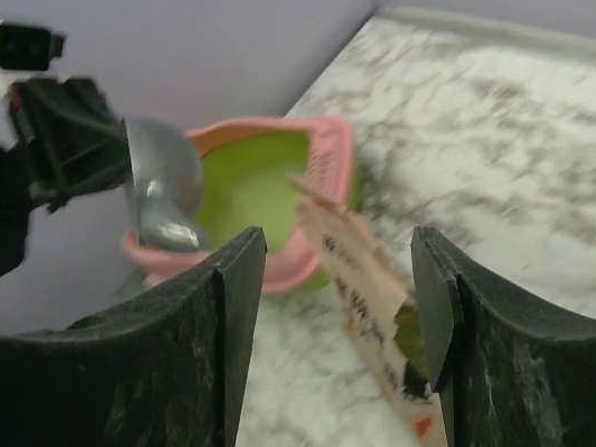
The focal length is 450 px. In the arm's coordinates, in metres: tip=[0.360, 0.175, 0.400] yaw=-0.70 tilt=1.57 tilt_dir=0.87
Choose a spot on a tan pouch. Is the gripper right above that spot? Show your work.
Tan pouch: pixel (373, 294)
Where the gripper would land: (547, 423)
Error right in the image ≈ -0.061 m
Error up in the image ≈ 0.051 m
Image right, in the arm's axes = (cos(yaw), sin(yaw)) = (cos(-0.70), sin(-0.70)) = (0.765, -0.644)
Image up, in the arm's axes = (-sin(yaw), cos(yaw)) = (0.644, 0.765)
Move = error right × image right + error up × image up = -0.061 × (0.765, -0.644) + 0.051 × (0.644, 0.765) = (-0.014, 0.078) m
Goal = tip + move = (0.360, 0.175) + (-0.014, 0.078) = (0.346, 0.253) m
Distance to move = √((-0.014)² + 0.078²) = 0.079 m
Lined up (within 0.02 m)? 0.079 ≥ 0.02, so no
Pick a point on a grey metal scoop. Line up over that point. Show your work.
Grey metal scoop: pixel (168, 157)
Where the gripper would land: (547, 423)
Error right in the image ≈ -0.130 m
Error up in the image ≈ 0.103 m
Image right, in the arm's axes = (cos(yaw), sin(yaw)) = (cos(-0.70), sin(-0.70)) = (0.765, -0.644)
Image up, in the arm's axes = (-sin(yaw), cos(yaw)) = (0.644, 0.765)
Move = error right × image right + error up × image up = -0.130 × (0.765, -0.644) + 0.103 × (0.644, 0.765) = (-0.033, 0.163) m
Goal = tip + move = (0.360, 0.175) + (-0.033, 0.163) = (0.327, 0.338) m
Distance to move = √((-0.033)² + 0.163²) = 0.166 m
Lined up before moving (within 0.02 m)? 0.166 ≥ 0.02, so no
